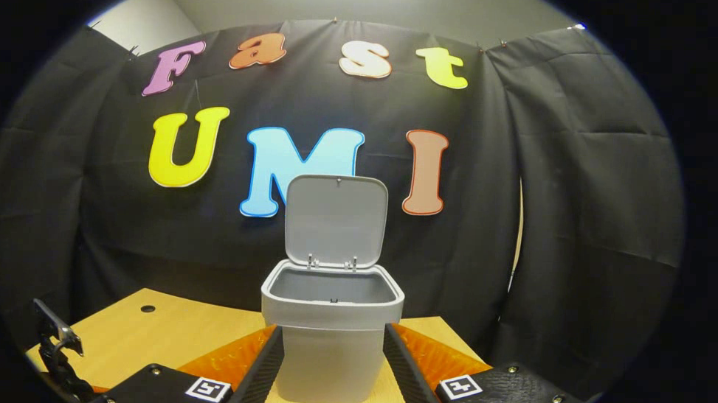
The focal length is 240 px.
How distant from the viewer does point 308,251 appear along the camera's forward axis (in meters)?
0.442

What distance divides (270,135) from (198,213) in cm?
34.7

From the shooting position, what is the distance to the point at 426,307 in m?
0.742

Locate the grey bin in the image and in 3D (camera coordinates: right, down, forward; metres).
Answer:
[332, 331], at (-0.030, 0.186, 0.253)

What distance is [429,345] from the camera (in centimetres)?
10.1

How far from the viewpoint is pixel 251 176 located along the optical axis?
61.6 centimetres

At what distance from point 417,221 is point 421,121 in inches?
14.35

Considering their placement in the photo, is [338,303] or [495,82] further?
[495,82]

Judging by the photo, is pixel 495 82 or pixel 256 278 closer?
pixel 256 278

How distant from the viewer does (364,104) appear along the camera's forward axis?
676 mm

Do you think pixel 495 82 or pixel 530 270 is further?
pixel 495 82

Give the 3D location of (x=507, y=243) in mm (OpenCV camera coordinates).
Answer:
(526, 145, 692)

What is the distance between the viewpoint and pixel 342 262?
45.4 centimetres

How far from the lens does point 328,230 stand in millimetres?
440

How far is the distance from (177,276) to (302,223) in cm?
58.2

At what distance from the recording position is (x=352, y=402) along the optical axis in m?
0.261

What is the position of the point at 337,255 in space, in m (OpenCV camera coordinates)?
(-0.041, 0.120, 0.450)

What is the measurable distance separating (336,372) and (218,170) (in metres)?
0.655
